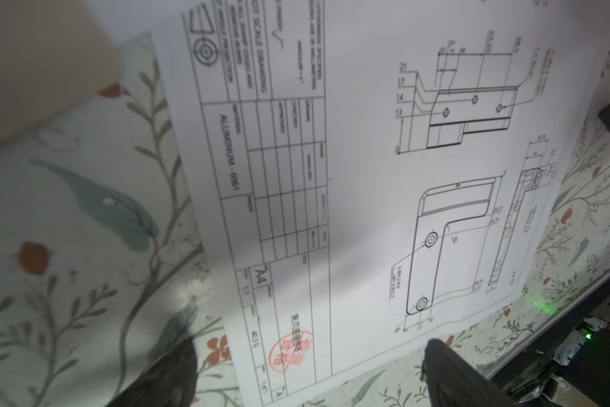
How much more forward travel do the fingers need to be level with the white line-drawing sheet @ (376, 129)? [cm] Round it. Don't use digits.
three centimetres
Which way, up or down in its own camera frame, should the end effector shift to point directly at the white line-drawing sheet @ (376, 129)?
up
Which way should the end effector shift to line up with the white line-drawing sheet @ (376, 129), left or right?
right
